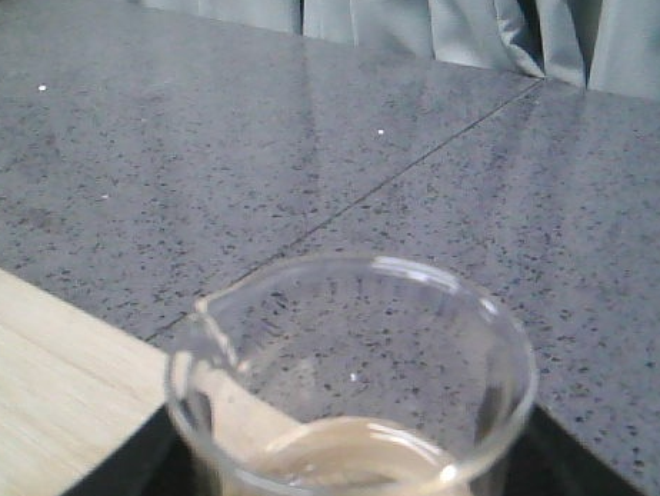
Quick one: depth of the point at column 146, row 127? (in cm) 38.6 cm.
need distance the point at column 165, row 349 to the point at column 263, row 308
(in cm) 12.2 cm.
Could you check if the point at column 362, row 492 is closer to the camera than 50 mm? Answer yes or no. No.
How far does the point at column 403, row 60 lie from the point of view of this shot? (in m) 0.488 m.
